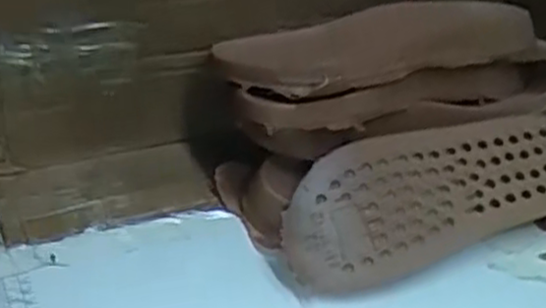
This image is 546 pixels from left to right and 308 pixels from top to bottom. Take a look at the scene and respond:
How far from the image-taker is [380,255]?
0.557 m

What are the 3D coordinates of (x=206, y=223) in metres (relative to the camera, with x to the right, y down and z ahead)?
(-0.051, 0.053, 0.584)

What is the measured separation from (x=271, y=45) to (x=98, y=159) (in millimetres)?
171

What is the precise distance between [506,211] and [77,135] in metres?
0.345

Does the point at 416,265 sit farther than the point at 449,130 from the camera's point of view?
No

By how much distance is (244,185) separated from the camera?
2.028 feet

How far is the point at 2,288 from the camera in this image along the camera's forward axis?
1.689 feet

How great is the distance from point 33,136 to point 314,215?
23.6 cm

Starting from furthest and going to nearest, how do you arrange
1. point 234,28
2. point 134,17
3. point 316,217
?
point 234,28, point 134,17, point 316,217

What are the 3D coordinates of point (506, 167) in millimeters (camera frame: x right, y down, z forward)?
(182, 11, 624)

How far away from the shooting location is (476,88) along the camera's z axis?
0.669 meters

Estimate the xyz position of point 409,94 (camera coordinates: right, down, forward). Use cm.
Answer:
(10.8, -4.7, 62.3)

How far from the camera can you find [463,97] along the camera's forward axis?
0.661 metres

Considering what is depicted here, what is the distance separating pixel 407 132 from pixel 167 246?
210 mm

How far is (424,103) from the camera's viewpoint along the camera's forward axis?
634 millimetres

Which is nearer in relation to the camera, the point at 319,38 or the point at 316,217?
the point at 316,217

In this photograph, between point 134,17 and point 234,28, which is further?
point 234,28

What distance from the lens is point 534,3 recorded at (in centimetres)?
70.4

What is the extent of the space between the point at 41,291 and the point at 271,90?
0.733 ft

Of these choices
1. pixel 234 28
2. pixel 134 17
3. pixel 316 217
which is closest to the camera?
pixel 316 217

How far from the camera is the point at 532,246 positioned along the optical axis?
610mm

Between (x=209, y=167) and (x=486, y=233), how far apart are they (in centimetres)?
22.8

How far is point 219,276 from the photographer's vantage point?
536mm
